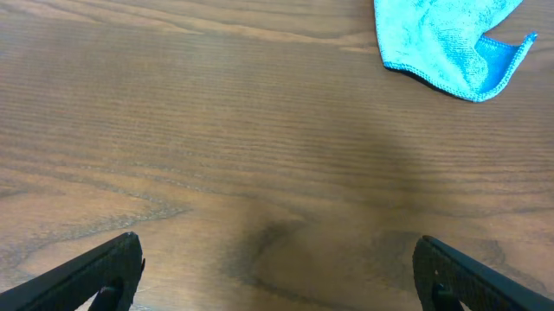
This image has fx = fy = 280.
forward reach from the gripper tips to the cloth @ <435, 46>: 22.3 centimeters
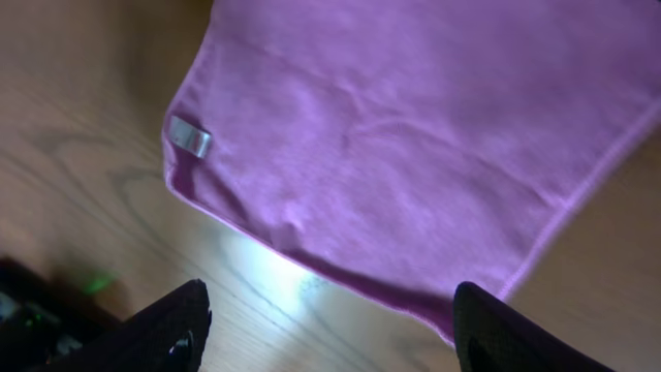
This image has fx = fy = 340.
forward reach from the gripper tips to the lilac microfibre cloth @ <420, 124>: 16.3 centimeters
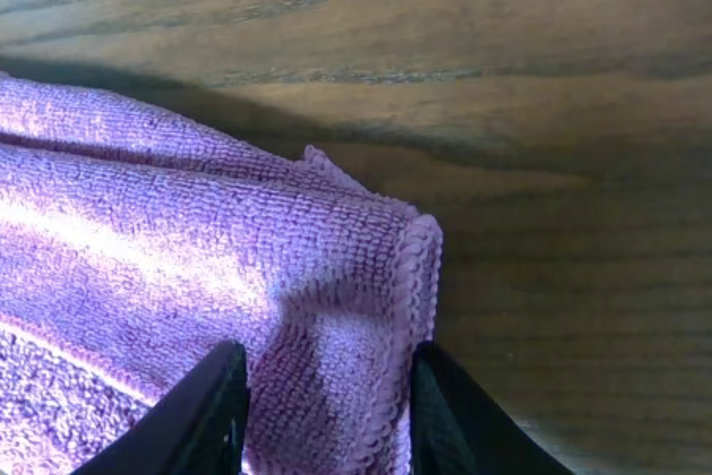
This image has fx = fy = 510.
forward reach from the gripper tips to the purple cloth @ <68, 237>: 4.6 centimeters
